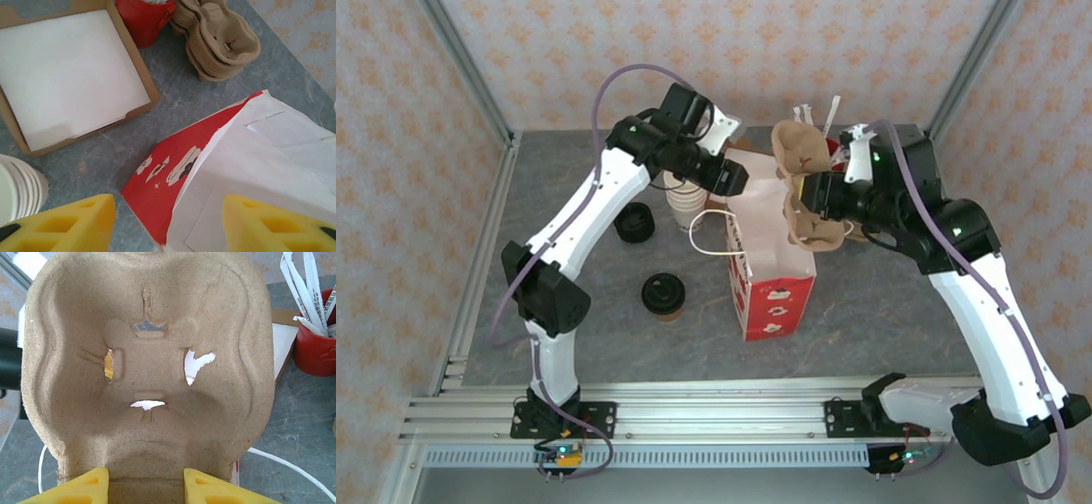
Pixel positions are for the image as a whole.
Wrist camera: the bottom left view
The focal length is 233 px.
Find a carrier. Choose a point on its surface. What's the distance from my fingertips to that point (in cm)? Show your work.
Where the fingertips would meet: pixel (149, 479), depth ≈ 9.3 cm
Carrier: pixel (146, 359), depth ≈ 13.3 cm
Forward = object depth - fingertip depth = 13.3 - 9.3 = 4.0 cm
Right of the fingertips ≈ -0.2 cm
Down from the fingertips ≈ -5.4 cm
Straight-line distance = √(forward² + right² + down²) = √(4.0² + (-0.2)² + (-5.4)²) = 6.7 cm
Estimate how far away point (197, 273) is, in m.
0.104
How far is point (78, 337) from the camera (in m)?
0.113
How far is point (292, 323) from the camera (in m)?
0.459
